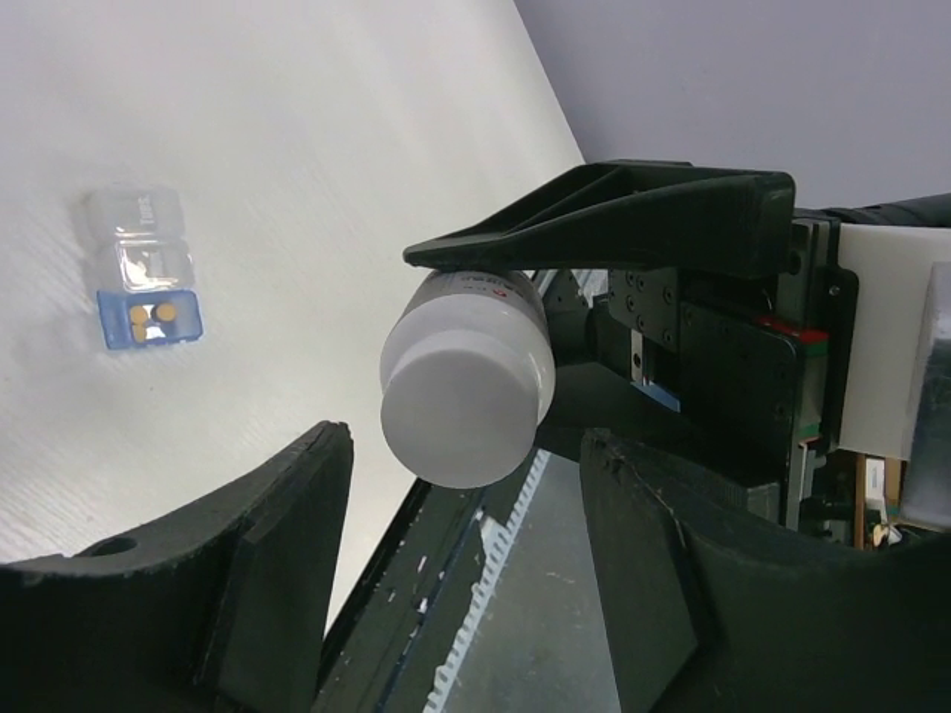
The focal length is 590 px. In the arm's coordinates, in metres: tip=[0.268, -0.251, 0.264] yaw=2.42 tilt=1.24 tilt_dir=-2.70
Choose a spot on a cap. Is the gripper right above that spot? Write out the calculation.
Cap: at (461, 401)
Going straight down, the gripper lands at: (463, 431)
Error right in the picture ≈ -0.006 m
Error up in the picture ≈ 0.007 m
Picture right, in the arm's axes = (cos(yaw), sin(yaw)) = (cos(2.42), sin(2.42)) = (-0.751, 0.661)
Picture up, in the arm's axes = (-sin(yaw), cos(yaw)) = (-0.661, -0.751)
Move = error right · picture right + error up · picture up = -0.006 · (-0.751, 0.661) + 0.007 · (-0.661, -0.751) = (0.000, -0.009) m
Target = tip + move = (0.268, -0.251) + (0.000, -0.009) = (0.268, -0.260) m
Length of the move = √(0.000² + (-0.009)²) = 0.009 m
Lined up (within 0.02 m)? 0.009 < 0.02, so yes
